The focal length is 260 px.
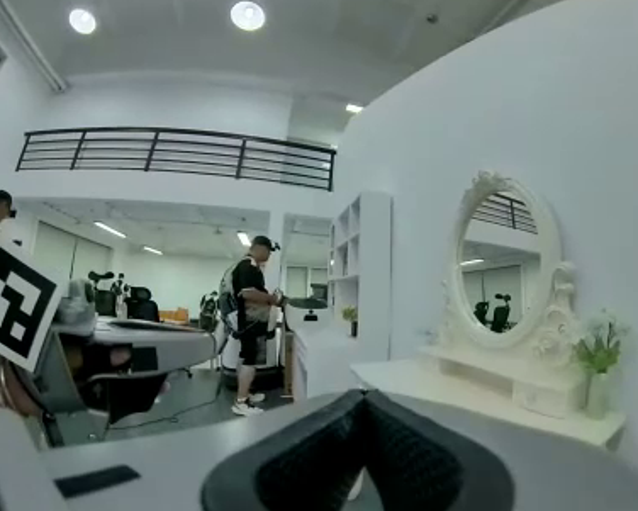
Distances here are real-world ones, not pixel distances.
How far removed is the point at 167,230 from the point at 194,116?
98.35 inches

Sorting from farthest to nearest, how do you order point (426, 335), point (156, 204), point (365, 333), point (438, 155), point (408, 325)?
point (156, 204) > point (365, 333) > point (408, 325) > point (438, 155) > point (426, 335)

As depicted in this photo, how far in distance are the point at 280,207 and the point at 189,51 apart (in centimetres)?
362.8

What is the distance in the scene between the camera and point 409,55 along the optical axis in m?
4.300

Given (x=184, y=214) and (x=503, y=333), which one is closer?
(x=503, y=333)

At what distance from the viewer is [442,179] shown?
130.6 cm

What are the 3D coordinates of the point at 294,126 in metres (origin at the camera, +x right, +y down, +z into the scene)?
(-0.552, -2.603, 4.922)

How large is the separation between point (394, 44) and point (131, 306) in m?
6.133

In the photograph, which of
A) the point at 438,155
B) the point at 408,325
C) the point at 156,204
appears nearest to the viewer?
the point at 438,155

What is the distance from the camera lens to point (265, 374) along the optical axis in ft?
9.287

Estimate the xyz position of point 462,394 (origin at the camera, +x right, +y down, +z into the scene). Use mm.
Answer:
(461, 466, 688)

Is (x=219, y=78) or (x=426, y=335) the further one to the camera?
(x=219, y=78)

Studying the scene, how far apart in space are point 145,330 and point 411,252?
5.179ft

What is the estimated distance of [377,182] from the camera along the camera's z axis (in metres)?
2.305

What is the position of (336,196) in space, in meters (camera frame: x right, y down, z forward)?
(0.266, -0.938, 3.956)

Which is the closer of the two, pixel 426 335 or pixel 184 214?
pixel 426 335

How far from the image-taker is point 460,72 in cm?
115.6

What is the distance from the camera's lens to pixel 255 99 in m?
4.569

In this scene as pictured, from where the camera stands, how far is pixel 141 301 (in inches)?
103.74

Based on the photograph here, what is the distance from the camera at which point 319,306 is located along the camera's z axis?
10.232 ft

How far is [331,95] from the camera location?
15.663 ft

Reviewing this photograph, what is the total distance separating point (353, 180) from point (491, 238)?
7.757 feet

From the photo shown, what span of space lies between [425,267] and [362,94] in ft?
15.882
